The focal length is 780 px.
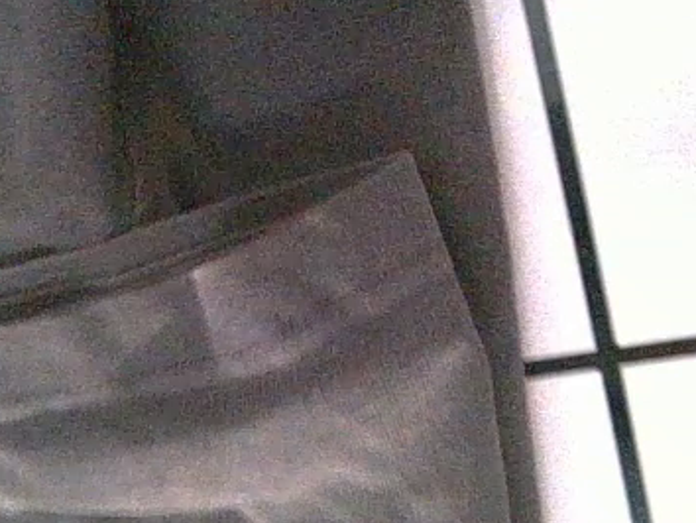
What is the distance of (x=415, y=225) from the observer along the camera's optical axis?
0.156 m

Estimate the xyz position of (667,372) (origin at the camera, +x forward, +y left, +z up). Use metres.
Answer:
(0.148, -0.060, -0.021)

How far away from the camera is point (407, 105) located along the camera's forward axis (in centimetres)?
15.6

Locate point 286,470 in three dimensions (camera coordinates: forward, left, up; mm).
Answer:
(169, 14, -46)

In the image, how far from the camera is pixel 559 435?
15.7 centimetres

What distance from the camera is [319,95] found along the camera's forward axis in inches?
6.47

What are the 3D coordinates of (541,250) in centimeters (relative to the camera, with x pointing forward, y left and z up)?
(15.4, -3.8, 0.2)

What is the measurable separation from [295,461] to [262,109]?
0.077m

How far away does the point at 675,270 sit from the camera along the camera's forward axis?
146 millimetres

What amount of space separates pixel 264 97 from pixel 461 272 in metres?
0.057

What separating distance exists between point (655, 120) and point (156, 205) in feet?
0.348

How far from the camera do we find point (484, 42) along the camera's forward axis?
0.154m

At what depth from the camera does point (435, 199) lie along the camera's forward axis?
15.9 cm

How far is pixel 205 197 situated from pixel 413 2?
0.202 feet

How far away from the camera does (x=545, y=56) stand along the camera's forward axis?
15.0cm

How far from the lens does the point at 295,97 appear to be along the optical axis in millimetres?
166

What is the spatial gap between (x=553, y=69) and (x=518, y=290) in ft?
0.139

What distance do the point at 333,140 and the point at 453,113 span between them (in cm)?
2.6
